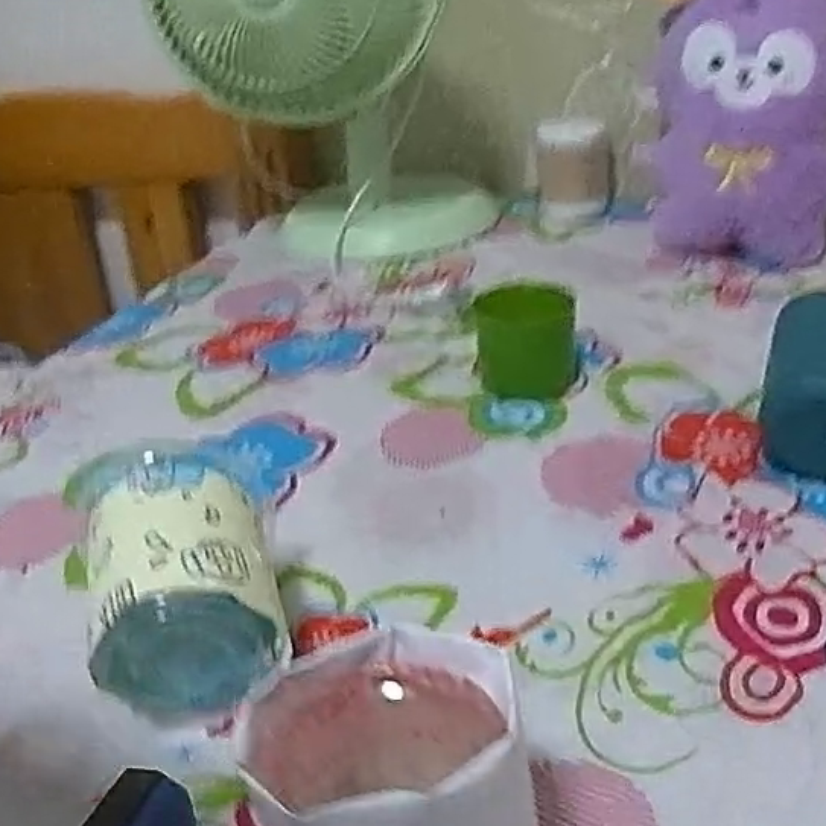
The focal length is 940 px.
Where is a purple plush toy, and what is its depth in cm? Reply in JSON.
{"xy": [749, 111], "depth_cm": 57.2}
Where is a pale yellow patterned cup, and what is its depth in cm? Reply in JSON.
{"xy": [181, 584], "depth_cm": 26.8}
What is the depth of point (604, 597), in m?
0.346
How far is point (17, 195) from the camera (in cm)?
89.3
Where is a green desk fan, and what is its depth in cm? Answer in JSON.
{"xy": [309, 20], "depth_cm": 51.9}
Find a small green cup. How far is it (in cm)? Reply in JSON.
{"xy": [524, 338], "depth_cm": 45.1}
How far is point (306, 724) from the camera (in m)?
0.206
